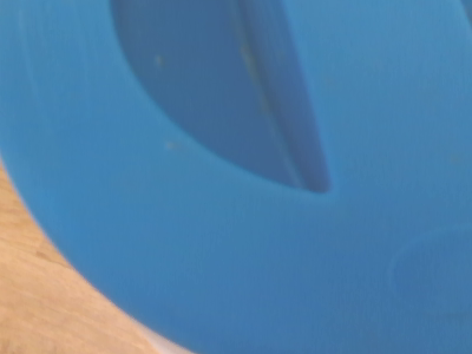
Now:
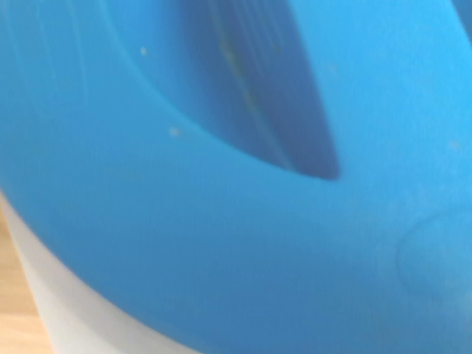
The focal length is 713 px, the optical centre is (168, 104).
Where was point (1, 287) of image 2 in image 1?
out of view
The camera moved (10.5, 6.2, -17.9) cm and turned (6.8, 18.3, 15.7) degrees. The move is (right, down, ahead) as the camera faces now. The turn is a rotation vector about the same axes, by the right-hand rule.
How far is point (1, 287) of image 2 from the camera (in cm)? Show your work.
Match in image 1: out of view, so can't triangulate
Depth by eye: about 47.3 cm
